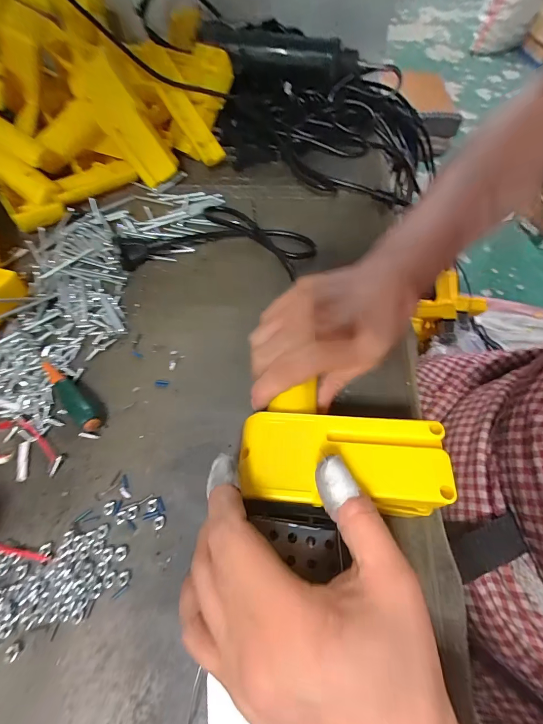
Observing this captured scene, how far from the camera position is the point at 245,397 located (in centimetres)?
24.2

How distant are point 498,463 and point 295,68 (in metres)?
0.513

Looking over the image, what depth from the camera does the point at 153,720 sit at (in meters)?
0.156

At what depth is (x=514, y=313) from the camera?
3.973 feet

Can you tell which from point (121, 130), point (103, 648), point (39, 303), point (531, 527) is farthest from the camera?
point (121, 130)

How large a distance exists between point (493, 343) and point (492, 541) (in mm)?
1079

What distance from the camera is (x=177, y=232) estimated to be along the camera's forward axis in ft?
1.114

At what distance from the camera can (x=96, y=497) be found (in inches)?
8.21

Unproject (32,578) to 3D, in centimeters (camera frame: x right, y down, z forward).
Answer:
(-14.2, 12.8, 18.5)

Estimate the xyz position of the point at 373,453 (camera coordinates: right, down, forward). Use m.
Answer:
(0.055, 0.049, 0.168)

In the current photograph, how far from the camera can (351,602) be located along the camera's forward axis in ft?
0.389

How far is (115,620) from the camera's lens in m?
0.176

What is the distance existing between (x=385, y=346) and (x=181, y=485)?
0.539ft

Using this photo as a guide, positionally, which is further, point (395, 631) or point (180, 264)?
point (180, 264)

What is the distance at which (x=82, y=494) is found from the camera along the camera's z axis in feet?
0.691

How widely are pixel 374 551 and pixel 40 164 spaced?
1.562ft

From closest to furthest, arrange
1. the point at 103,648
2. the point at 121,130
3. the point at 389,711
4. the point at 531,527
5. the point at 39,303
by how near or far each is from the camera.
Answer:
1. the point at 389,711
2. the point at 103,648
3. the point at 531,527
4. the point at 39,303
5. the point at 121,130

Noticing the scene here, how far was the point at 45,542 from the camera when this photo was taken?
19.6 cm

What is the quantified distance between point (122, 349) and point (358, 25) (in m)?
0.718

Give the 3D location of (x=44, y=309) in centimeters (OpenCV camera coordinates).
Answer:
(-21.1, -4.8, 28.9)

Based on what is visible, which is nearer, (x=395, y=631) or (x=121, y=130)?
(x=395, y=631)

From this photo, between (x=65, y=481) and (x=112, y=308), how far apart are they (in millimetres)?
151

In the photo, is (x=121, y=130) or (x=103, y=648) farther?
(x=121, y=130)
